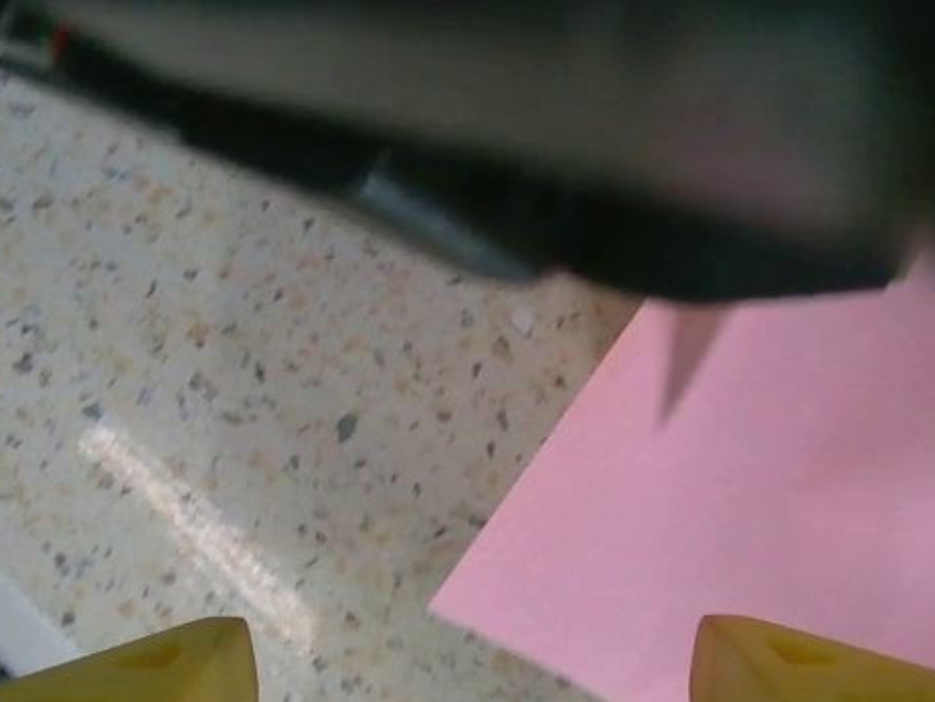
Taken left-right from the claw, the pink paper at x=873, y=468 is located 6.7 centimetres right.
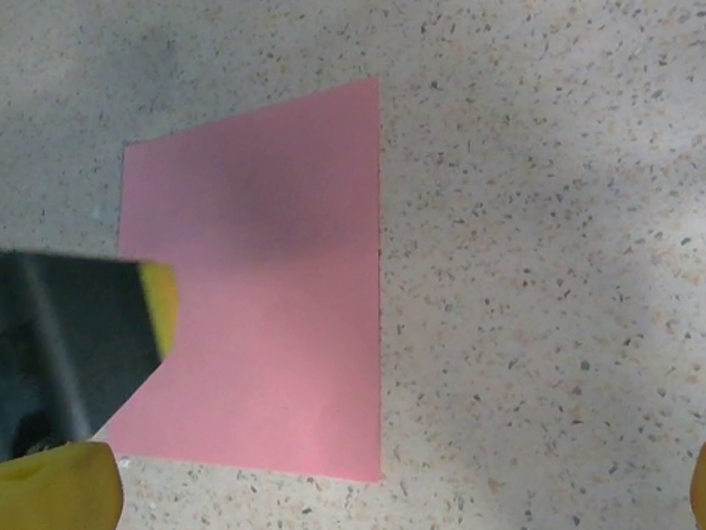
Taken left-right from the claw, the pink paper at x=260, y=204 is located 7.6 centimetres left.
